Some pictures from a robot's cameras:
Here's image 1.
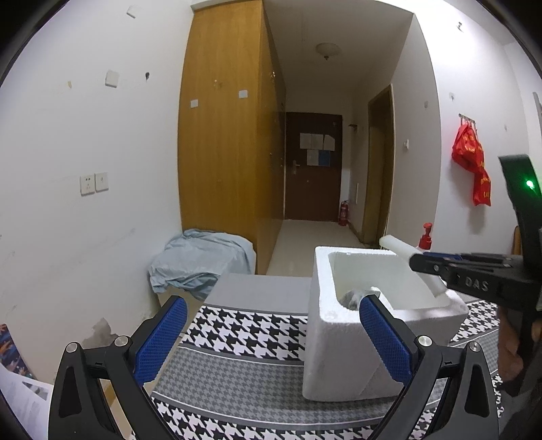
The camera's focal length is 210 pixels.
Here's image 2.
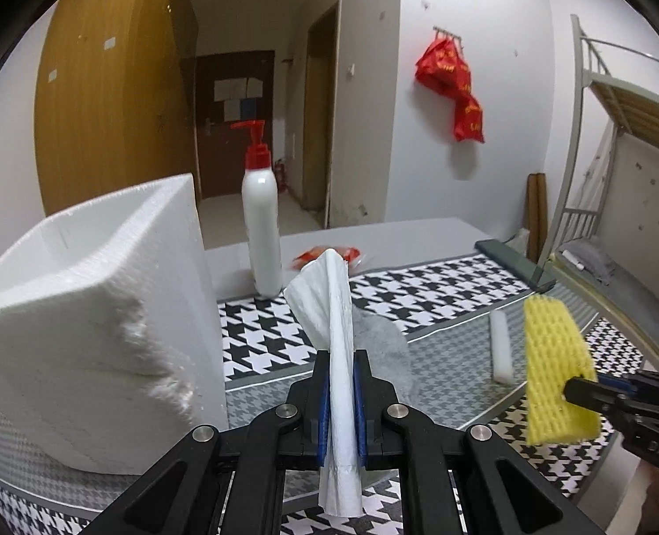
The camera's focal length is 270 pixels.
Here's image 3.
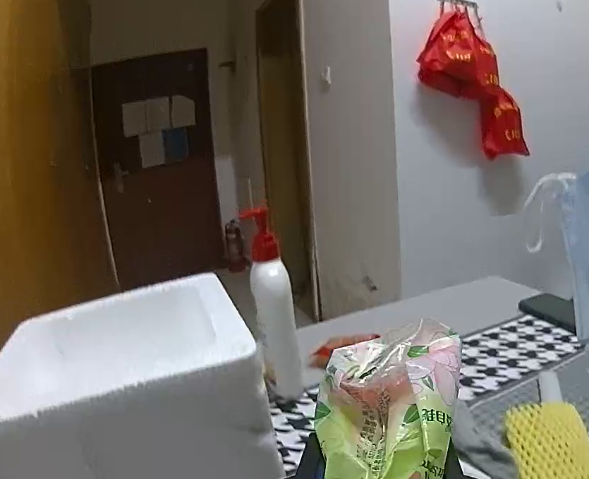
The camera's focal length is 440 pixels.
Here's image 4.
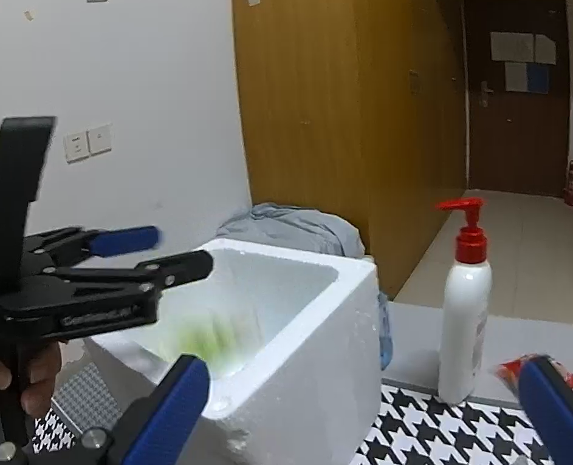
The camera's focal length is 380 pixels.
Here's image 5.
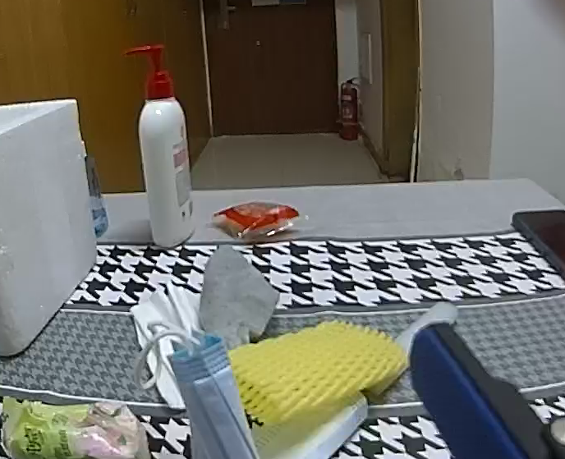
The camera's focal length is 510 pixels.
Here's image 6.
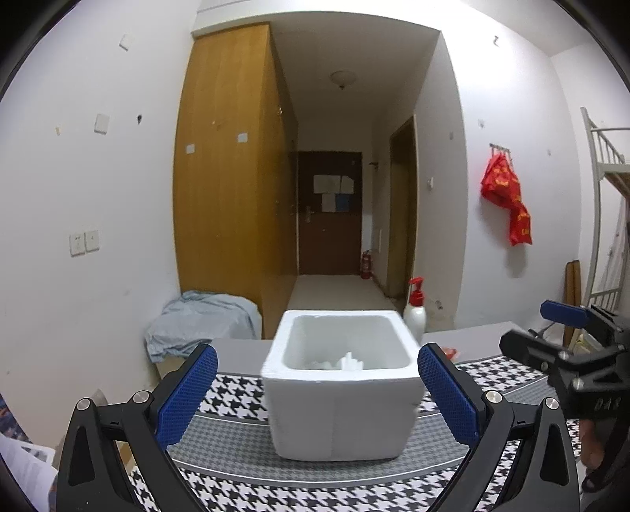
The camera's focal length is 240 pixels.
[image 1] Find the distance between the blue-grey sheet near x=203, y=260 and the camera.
about 113.3 cm
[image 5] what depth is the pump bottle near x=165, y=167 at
about 46.6 cm
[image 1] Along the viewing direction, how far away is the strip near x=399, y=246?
about 20.6 cm
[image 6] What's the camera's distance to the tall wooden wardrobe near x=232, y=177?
about 130.0 cm
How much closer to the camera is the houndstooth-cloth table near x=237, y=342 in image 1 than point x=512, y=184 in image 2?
129.5 cm
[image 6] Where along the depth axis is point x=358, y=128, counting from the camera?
about 343.0 cm
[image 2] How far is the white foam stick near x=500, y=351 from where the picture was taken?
about 22.6 cm
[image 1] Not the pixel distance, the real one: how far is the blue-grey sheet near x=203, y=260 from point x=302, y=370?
about 97.2 cm
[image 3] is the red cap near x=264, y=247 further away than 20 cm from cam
yes
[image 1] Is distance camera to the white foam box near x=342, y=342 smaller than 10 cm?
no
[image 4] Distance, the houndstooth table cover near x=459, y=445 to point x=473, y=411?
about 4.5 cm
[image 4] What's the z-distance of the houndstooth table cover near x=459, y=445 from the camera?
about 26.2 cm
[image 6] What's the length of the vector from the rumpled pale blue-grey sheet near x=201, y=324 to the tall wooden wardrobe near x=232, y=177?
about 85.8 cm
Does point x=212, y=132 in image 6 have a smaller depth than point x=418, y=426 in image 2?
no
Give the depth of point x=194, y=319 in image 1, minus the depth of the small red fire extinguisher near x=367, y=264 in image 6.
-344.3 cm
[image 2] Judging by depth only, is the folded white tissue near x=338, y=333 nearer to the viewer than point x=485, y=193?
yes
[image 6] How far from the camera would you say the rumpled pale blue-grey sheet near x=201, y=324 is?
about 114.7 cm
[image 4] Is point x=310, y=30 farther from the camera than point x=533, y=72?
no
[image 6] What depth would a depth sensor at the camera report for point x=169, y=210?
about 130.4 cm
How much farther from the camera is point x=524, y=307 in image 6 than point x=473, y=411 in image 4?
109.0 cm
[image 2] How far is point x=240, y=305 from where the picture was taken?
about 30.5 cm
